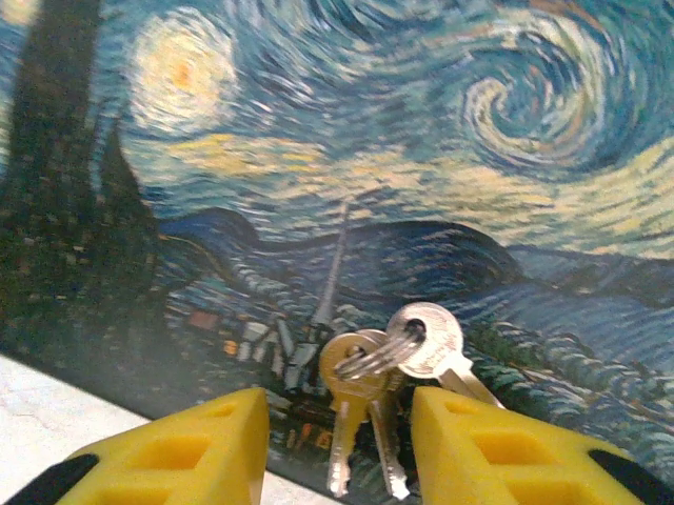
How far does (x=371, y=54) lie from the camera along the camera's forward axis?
0.093 meters

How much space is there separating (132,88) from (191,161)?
26 mm

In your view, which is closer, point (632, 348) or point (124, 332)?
point (632, 348)

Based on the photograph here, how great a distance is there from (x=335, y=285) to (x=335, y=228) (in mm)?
13

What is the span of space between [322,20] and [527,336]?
0.084 metres

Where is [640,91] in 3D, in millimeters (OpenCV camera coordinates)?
(61, -32, 82)

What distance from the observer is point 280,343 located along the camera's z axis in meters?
0.101

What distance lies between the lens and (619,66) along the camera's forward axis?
0.082 m

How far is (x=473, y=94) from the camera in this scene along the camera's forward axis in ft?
0.290

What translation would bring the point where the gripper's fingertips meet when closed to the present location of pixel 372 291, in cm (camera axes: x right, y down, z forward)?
(0.8, -2.6, 0.2)

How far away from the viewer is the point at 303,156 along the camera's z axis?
97mm

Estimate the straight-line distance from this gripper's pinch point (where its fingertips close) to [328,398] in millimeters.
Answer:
6

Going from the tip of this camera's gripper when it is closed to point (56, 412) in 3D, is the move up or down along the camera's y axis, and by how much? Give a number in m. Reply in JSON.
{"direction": "down", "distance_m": 0.051}

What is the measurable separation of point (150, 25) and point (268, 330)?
8.3 centimetres

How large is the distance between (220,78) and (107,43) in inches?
1.34

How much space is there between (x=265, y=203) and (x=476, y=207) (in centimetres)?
4.8

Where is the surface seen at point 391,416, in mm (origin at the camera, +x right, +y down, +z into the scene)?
(14, 37, 95)

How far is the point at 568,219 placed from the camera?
0.085 metres

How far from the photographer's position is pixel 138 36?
0.105 metres

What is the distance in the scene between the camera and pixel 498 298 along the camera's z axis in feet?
0.293

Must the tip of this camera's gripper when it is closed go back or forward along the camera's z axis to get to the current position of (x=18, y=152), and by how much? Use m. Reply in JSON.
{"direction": "forward", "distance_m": 0.021}

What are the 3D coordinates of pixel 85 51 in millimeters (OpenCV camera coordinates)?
(-65, -54, 108)

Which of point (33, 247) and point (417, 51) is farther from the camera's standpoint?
point (33, 247)

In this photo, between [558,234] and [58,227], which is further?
[58,227]

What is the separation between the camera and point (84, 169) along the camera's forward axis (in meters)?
0.110
